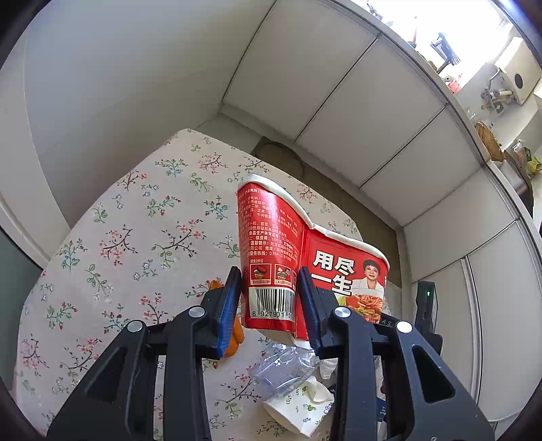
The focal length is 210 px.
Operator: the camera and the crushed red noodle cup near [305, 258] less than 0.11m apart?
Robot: no
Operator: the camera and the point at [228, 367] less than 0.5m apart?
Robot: yes
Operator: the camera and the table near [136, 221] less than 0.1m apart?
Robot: no
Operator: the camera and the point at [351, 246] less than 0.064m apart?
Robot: no
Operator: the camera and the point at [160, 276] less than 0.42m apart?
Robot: yes
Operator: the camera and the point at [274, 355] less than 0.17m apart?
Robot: no
